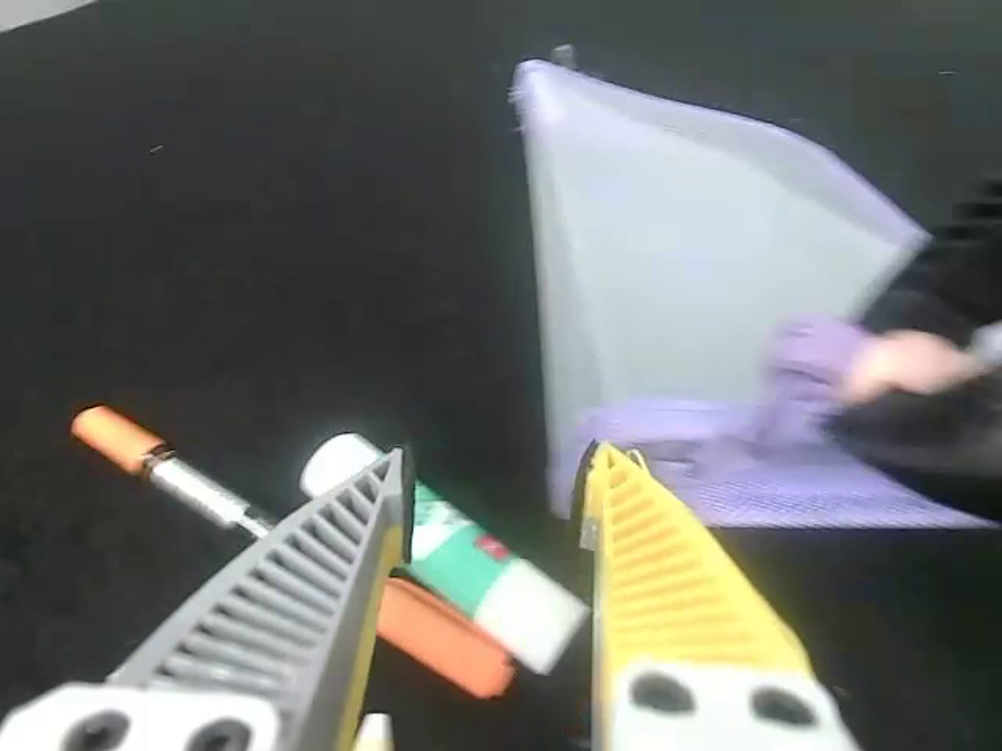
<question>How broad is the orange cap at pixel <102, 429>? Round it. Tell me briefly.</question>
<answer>The orange cap at pixel <102, 429>: about 0.01 m.</answer>
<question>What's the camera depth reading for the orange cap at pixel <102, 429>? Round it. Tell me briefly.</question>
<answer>The orange cap at pixel <102, 429> sits about 0.22 m away.</answer>
